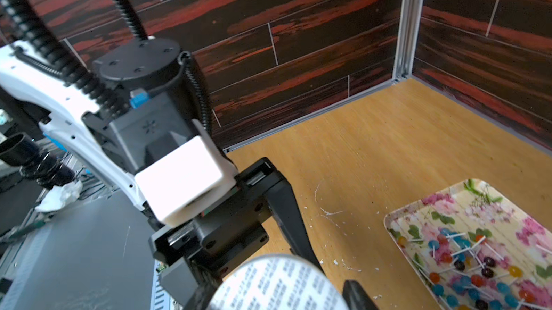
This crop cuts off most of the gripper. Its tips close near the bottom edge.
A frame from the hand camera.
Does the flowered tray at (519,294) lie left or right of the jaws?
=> right
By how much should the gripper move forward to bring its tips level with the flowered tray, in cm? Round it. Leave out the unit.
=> 16
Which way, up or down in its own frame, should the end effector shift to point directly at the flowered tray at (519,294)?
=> down
